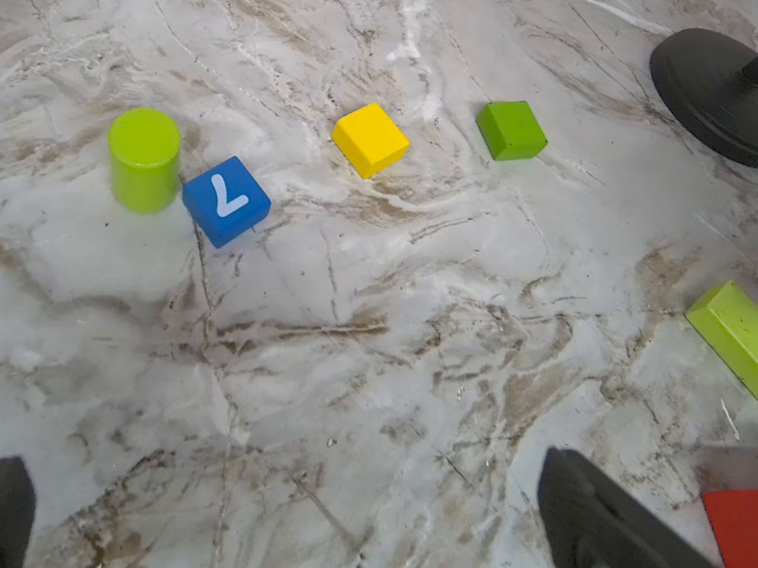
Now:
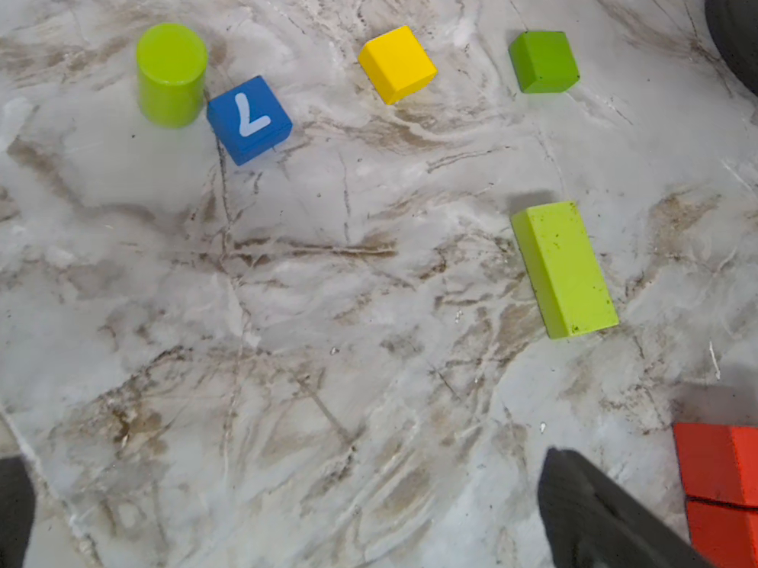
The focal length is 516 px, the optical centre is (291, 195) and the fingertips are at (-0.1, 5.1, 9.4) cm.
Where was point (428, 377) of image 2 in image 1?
[436, 463]
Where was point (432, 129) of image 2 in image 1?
[411, 200]
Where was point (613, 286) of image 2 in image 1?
[613, 347]
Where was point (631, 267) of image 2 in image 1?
[627, 326]
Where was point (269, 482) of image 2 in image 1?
out of view
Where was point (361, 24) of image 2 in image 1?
[331, 105]
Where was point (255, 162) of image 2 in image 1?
[234, 244]
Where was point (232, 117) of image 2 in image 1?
[209, 199]
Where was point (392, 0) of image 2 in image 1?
[359, 81]
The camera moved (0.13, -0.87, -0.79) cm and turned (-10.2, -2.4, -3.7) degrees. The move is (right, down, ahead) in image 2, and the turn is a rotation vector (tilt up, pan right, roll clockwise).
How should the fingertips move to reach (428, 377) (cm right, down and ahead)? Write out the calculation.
Match in image 1: (436, 463)
Lens distortion: small, but non-square pixels can throw off triangulation
Depth by eye ~ 23.6 cm
Right of the camera ~ 6.3 cm
Down from the camera ~ 7.7 cm
Offset = (right, down, depth) - fingertips = (6.3, 7.7, 23.6) - (-0.1, 5.1, 9.4) = (6.4, 2.6, 14.2) cm
Would the fingertips close on that exact spot? no
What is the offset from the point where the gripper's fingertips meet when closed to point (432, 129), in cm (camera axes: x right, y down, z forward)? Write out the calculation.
Match in image 1: (411, 200)
Lens distortion: small, but non-square pixels can throw off triangulation
Depth by eye ~ 27.9 cm
Right of the camera ~ 7.7 cm
Down from the camera ~ -3.3 cm
Offset = (right, down, depth) - fingertips = (7.7, -3.3, 27.9) - (-0.1, 5.1, 9.4) = (7.8, -8.4, 18.5) cm
Would the fingertips close on that exact spot? no
